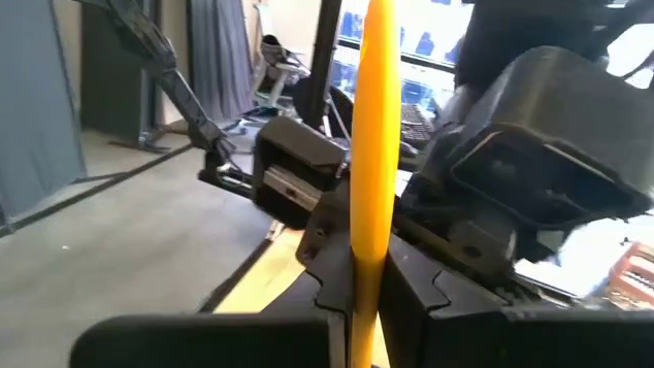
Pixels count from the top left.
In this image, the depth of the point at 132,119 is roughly 272 centimeters.
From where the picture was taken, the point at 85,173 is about 223 centimeters away.
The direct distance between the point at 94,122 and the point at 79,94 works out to 23 centimeters.
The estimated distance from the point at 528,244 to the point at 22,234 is 228 centimeters.
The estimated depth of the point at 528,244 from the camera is 14 centimeters.
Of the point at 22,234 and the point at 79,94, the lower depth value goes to the point at 22,234.
